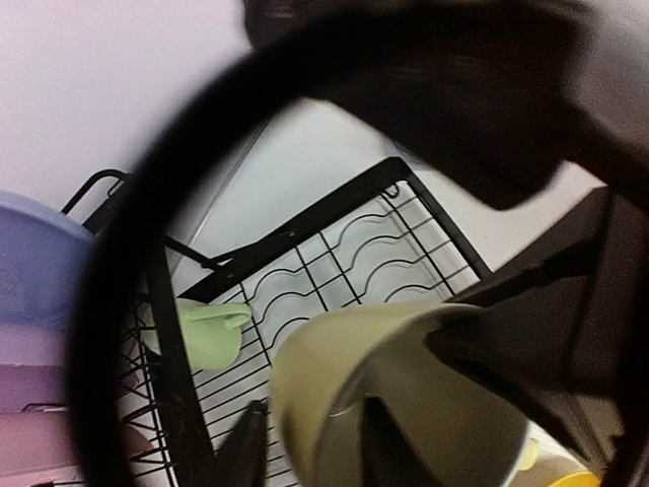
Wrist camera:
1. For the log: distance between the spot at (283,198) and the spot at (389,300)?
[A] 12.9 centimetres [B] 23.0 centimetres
B
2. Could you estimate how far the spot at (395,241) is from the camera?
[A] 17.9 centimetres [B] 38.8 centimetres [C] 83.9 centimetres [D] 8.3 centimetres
B
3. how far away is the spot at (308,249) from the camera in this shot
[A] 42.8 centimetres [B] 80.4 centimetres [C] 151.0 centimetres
A
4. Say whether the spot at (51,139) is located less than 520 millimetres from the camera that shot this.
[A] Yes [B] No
A
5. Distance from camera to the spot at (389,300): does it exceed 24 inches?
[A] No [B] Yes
A
